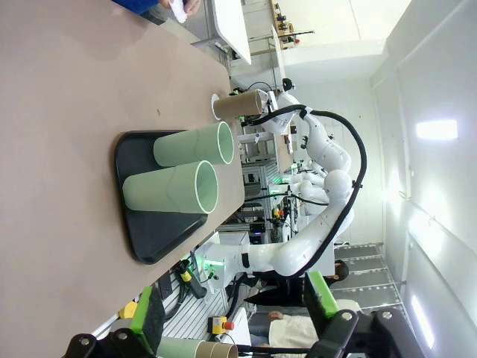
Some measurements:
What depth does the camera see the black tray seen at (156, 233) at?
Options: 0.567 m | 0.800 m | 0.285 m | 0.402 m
0.567 m
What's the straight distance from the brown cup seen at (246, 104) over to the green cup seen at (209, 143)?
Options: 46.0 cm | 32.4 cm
46.0 cm
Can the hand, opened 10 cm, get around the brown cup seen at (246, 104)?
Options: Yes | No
Yes
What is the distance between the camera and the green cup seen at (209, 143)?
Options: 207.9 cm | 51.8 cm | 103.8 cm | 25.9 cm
51.8 cm
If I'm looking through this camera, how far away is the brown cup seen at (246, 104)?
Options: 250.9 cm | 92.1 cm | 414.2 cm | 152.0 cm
92.1 cm
